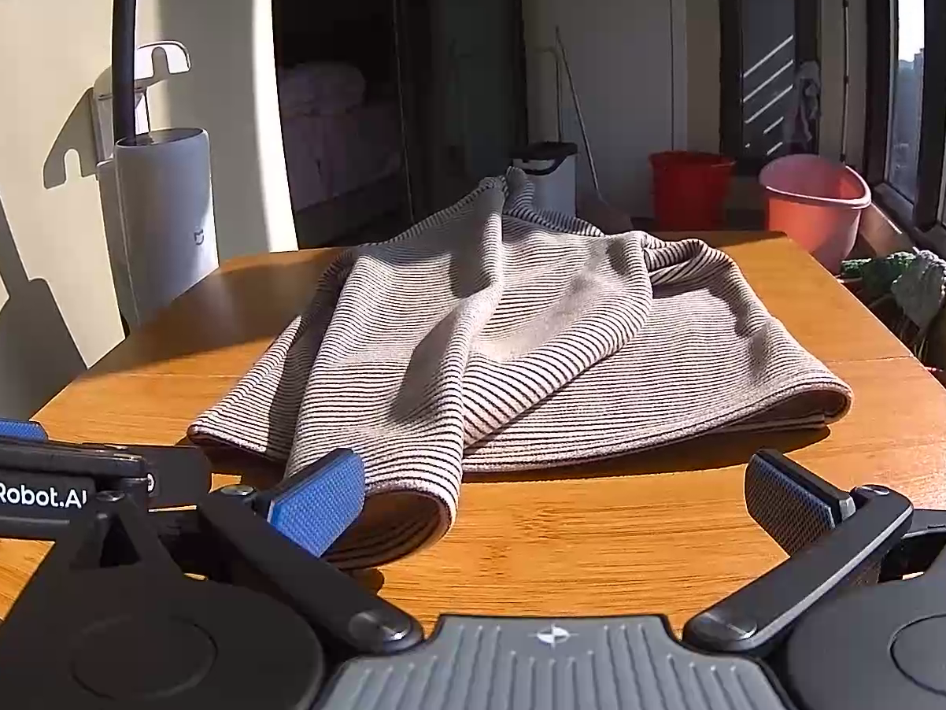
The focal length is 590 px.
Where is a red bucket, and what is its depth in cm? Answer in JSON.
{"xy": [689, 190], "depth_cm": 221.9}
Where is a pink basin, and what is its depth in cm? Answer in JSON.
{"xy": [815, 210], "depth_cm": 182.3}
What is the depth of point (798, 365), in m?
0.27
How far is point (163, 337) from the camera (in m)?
0.40
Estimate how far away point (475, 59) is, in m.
2.43
